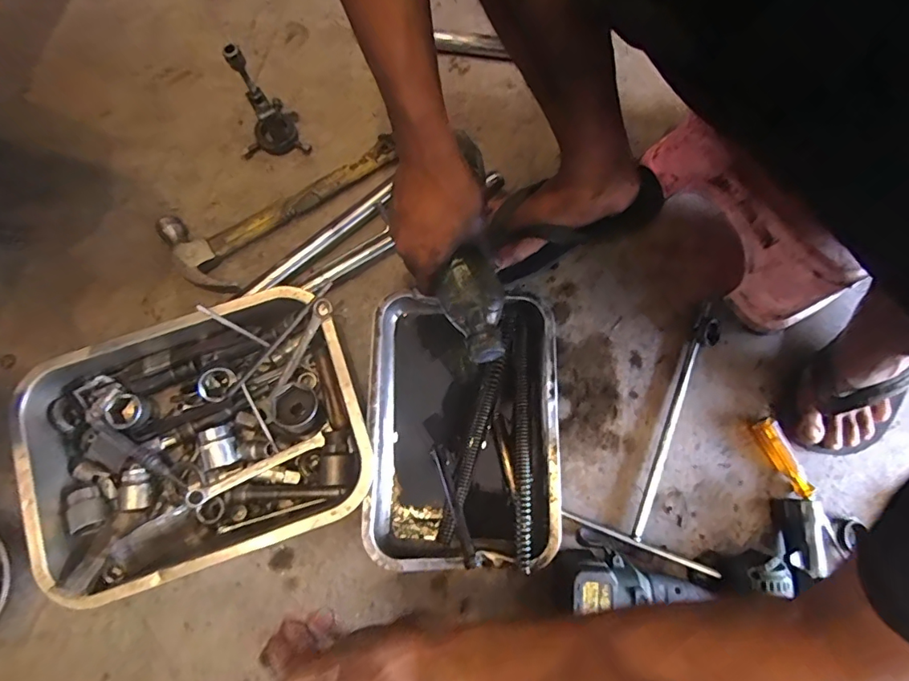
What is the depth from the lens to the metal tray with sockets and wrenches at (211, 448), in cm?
55.2
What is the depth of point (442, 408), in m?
0.533
